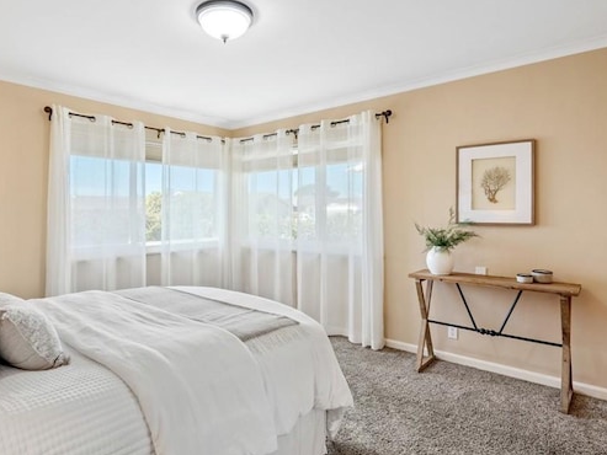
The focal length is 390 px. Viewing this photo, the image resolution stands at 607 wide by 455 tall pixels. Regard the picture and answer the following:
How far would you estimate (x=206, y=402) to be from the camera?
1.34m

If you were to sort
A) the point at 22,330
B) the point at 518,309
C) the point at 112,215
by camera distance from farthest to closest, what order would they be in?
the point at 112,215 → the point at 518,309 → the point at 22,330

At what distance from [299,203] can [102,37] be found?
7.99ft

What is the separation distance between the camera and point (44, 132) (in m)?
3.45

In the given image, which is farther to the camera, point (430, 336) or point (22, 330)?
point (430, 336)

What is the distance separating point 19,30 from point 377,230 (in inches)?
126

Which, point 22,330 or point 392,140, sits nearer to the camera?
point 22,330

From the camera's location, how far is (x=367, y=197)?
12.7 feet

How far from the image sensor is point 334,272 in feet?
13.8

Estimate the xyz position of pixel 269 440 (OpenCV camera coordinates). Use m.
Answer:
(-0.13, 0.82, 1.47)

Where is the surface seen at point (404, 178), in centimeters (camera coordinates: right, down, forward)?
(94, -45, 379)

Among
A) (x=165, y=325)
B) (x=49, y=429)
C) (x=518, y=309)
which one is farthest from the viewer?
(x=518, y=309)

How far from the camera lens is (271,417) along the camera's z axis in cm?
152

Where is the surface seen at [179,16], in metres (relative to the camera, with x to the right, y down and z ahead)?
(-0.77, -1.29, 2.40)

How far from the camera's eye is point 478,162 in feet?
11.0

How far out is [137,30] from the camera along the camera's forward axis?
2.54m

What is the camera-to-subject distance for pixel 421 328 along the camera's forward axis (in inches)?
131

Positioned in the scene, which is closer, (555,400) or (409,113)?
(555,400)

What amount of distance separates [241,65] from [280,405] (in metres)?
2.65

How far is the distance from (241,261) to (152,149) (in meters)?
1.74

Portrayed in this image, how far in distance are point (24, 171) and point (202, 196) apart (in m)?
1.85

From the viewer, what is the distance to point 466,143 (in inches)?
135

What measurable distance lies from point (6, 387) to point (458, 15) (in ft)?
9.58
